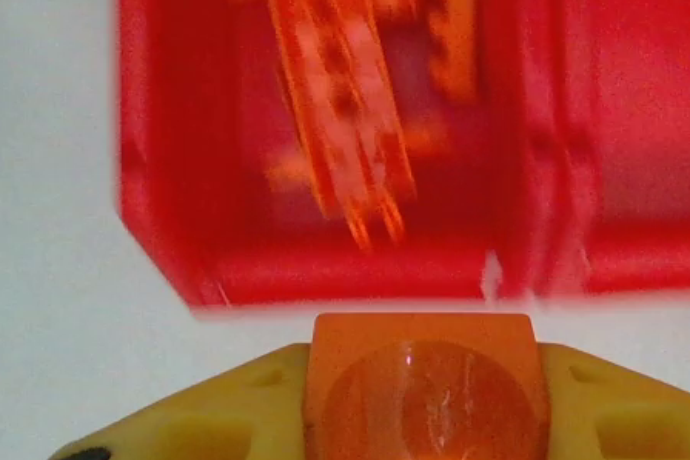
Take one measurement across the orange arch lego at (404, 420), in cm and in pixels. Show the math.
Actual size ≈ 2.8 cm
Opposite edges: (305, 420), (547, 420)
Apparent size = 547 - 305 = 242 px
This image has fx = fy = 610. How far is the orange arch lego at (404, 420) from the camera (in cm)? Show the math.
Depth = focal length × actual size / apparent size = 610 × 2.8 / 242 = 7.1 cm
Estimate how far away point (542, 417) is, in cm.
7.0
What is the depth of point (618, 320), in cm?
24.2
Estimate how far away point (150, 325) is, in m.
0.243
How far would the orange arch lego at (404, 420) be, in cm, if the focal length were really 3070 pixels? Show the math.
Depth = focal length × actual size / apparent size = 3070 × 2.8 / 242 = 35.5 cm
